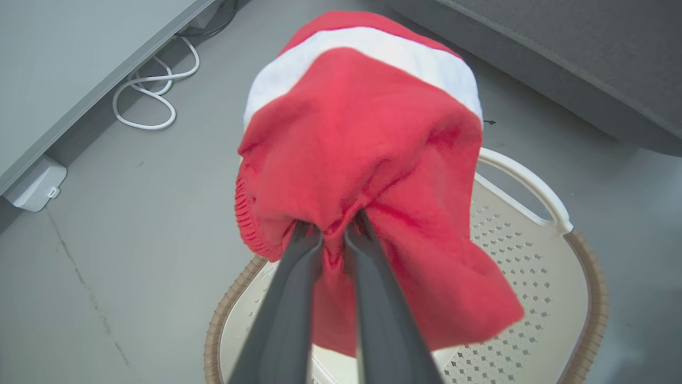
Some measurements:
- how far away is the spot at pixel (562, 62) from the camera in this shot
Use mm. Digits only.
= 287
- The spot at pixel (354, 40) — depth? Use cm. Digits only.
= 10.8
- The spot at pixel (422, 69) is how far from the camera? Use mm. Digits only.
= 113
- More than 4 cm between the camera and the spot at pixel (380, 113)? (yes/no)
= Yes.
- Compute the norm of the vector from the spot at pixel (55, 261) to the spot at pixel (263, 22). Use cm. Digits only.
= 57.0
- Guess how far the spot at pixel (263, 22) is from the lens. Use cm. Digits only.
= 52.5
